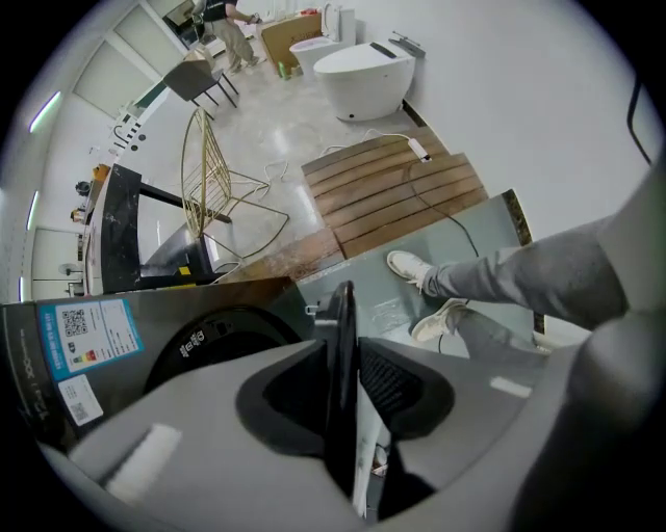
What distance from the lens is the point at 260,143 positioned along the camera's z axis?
104.8 cm

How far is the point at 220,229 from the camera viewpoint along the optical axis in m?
1.055

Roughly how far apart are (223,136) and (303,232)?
1410mm

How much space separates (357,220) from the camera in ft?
2.508

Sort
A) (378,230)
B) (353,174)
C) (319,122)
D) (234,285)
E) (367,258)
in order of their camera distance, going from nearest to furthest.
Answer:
1. (234,285)
2. (367,258)
3. (378,230)
4. (353,174)
5. (319,122)

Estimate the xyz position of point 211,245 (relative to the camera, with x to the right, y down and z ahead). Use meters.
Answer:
(-1.002, -0.149, 1.058)

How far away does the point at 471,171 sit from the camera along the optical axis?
71.6 centimetres

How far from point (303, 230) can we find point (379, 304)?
0.663m

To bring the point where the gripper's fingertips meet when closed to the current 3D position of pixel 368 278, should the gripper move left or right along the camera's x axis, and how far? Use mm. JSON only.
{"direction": "right", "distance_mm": 129}

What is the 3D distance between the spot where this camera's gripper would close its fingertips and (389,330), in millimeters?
630

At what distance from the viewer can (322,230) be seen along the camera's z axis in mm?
684

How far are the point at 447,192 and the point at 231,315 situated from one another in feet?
3.521

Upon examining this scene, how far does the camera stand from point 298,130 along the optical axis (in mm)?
1024

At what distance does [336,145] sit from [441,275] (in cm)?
110.4

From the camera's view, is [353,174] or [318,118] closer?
[353,174]

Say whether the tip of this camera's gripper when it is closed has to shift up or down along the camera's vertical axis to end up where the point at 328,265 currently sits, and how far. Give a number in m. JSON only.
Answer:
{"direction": "up", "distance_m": 0.048}

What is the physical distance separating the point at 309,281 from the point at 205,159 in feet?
1.919

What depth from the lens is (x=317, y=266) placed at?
26.72 inches

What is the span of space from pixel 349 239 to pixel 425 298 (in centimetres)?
45.0

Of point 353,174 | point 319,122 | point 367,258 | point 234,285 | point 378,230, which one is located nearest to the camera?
point 234,285

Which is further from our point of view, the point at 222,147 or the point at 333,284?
the point at 222,147

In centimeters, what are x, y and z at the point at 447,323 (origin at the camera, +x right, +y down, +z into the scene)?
(47.2, 25.3, 56.1)

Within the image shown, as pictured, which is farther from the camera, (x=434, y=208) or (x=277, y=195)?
(x=277, y=195)

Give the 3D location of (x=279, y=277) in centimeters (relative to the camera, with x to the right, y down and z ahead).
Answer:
(-20.9, 5.0, 54.9)

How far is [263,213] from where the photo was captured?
40.29 inches

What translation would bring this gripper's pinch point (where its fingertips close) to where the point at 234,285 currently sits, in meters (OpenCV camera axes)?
(-0.234, -0.007, 0.200)

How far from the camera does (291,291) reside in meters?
0.599
